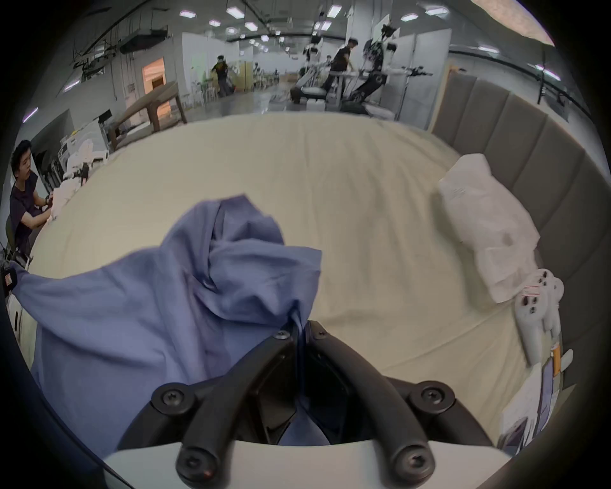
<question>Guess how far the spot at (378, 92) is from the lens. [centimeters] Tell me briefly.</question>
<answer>Maybe 266.7 centimeters.</answer>
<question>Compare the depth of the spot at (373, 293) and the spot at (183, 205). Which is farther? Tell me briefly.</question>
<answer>The spot at (183, 205) lies farther out.</answer>
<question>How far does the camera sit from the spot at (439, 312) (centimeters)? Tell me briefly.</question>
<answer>Looks like 14.0 centimeters.</answer>
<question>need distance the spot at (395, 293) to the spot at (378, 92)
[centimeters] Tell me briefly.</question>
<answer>Looks like 431.5 centimeters.</answer>
